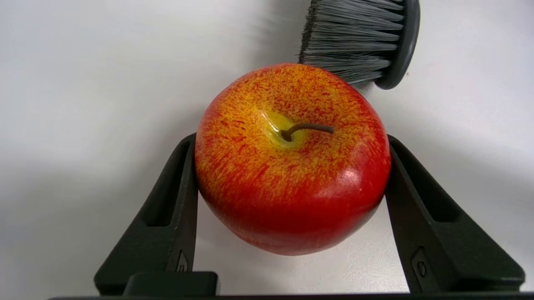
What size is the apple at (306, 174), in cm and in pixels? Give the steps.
Physical span: about 6.9 cm
Endpoints: (228, 87), (355, 230)
Span in the image = sqrt((355 - 228)^2 + (230 - 87)^2) = 191 px
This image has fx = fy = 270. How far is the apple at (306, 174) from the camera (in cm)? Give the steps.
Depth = focal length * physical span / span in the image = 270 * 6.9 / 191 = 9.8 cm
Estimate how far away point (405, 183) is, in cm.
8.9
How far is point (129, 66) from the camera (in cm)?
18.5
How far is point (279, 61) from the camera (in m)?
0.203
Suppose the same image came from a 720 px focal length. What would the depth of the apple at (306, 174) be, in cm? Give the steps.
Depth = focal length * physical span / span in the image = 720 * 6.9 / 191 = 26.0 cm
